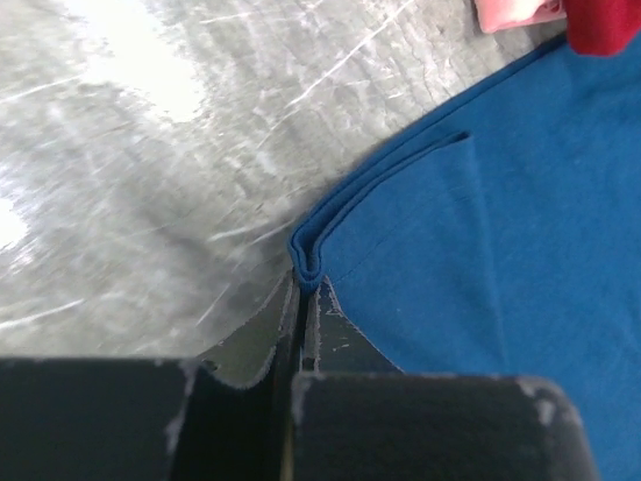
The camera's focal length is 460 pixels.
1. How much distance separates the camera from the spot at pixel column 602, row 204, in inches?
9.7 inches
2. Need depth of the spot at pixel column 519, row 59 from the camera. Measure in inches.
8.3 inches
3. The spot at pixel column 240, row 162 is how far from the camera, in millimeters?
170 millimeters
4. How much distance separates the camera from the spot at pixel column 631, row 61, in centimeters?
23.0 centimeters
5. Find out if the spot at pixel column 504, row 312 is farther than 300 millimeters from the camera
No
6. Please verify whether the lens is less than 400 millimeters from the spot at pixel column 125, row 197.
Yes
